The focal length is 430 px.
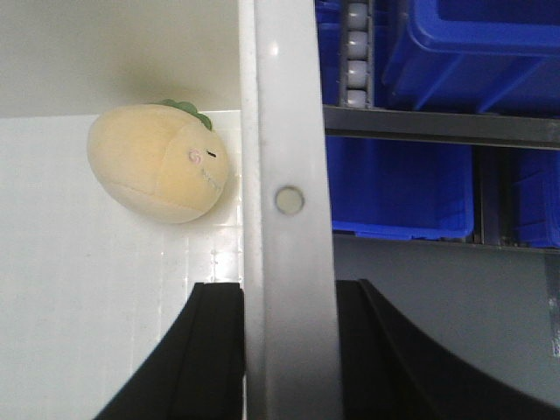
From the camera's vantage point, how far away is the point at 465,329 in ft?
3.622

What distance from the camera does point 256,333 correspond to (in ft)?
0.297

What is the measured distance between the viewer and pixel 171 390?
0.248 ft

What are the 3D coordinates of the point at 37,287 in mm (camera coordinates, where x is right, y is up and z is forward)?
(-177, -67, 319)

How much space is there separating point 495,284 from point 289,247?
3.724 ft

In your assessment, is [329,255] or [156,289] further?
[156,289]

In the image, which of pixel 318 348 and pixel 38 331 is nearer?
pixel 318 348

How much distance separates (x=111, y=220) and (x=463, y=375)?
0.971 feet

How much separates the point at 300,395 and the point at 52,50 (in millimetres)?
258

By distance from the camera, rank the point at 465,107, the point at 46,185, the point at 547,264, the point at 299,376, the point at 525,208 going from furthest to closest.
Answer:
1. the point at 547,264
2. the point at 525,208
3. the point at 465,107
4. the point at 46,185
5. the point at 299,376

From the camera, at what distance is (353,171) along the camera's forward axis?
3.212ft

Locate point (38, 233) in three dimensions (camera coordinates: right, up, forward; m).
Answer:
(-0.181, -0.028, 0.328)

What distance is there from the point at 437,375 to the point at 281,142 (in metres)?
0.054

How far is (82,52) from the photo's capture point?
0.264 meters

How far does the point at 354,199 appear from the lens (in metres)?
0.959

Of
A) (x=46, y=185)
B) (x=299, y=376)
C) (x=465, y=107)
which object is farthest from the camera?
(x=465, y=107)

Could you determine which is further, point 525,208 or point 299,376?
point 525,208

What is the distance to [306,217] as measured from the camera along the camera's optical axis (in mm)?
91

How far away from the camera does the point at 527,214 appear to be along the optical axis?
0.869 m

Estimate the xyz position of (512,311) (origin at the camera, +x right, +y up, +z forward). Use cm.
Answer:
(58.0, -29.0, 109.3)

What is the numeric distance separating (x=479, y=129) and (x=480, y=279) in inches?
28.10

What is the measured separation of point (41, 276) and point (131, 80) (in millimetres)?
159

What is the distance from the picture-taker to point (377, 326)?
9.3 cm
